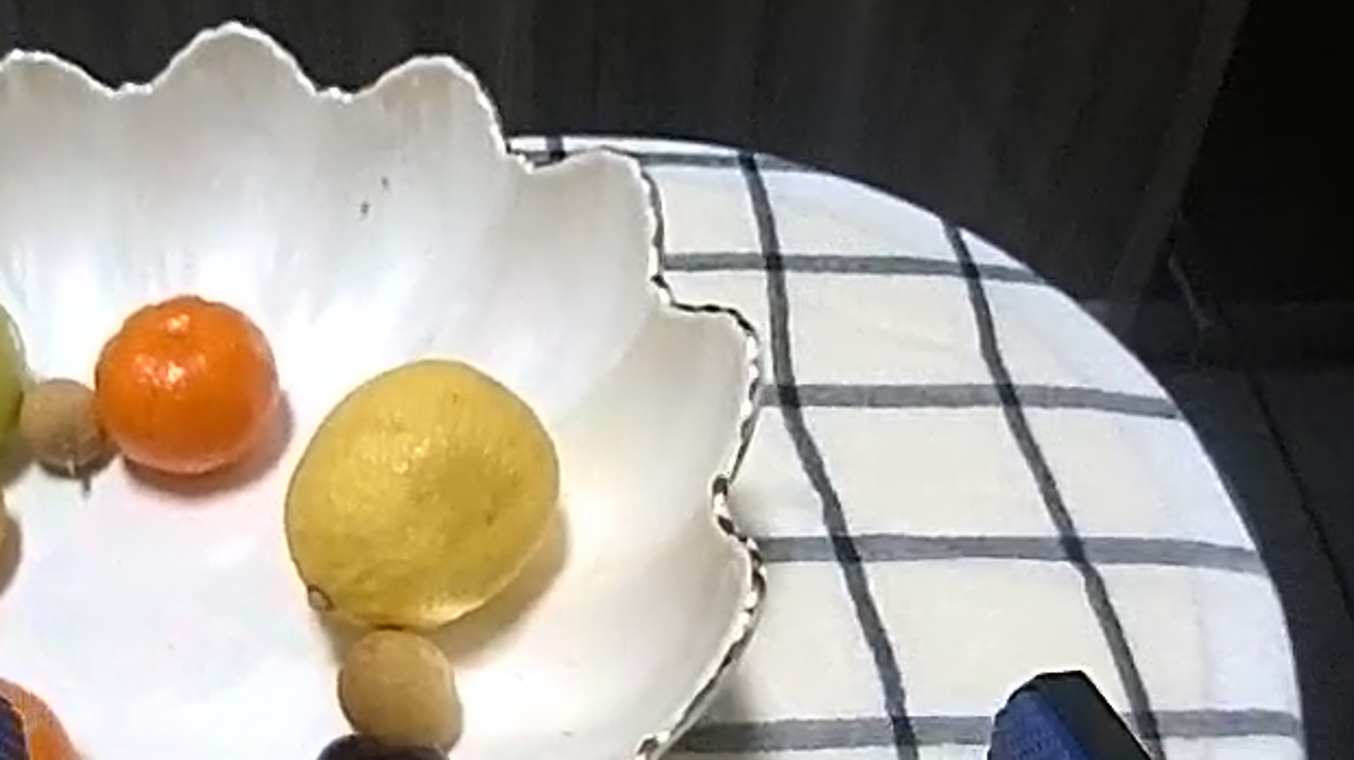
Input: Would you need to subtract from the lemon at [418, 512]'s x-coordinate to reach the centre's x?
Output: no
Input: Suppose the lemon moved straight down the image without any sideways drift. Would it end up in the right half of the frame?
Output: no
